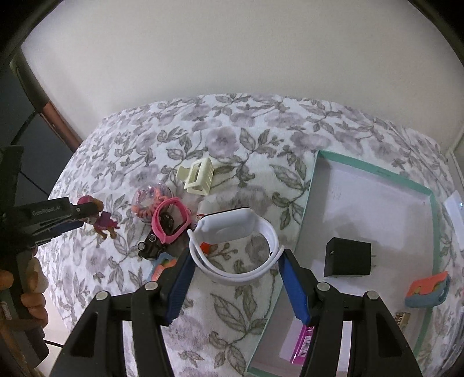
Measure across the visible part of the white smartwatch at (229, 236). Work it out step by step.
Physical size ~ 5.0 cm
Endpoints: (217, 212), (252, 281)
Apparent size = sqrt((252 - 217)**2 + (281 - 212)**2) = 77 px
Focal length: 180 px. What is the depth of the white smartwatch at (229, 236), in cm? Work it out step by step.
Depth = focal length * physical size / apparent size = 180 * 5.0 / 77 = 11.7 cm
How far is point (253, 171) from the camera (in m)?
0.268
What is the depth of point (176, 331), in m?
0.177
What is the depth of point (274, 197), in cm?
24.1
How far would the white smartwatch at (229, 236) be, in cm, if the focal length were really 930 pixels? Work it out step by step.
Depth = focal length * physical size / apparent size = 930 * 5.0 / 77 = 60.4 cm
